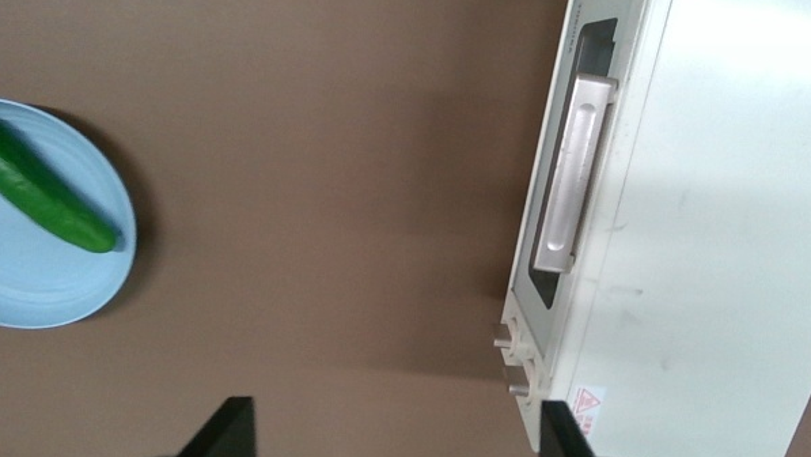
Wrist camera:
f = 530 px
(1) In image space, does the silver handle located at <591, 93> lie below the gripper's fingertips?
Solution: no
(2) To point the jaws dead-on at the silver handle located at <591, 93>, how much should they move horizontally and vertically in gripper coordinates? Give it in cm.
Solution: right by 10.4 cm and up by 11.2 cm
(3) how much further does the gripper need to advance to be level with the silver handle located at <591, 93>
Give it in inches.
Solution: about 7.5 in
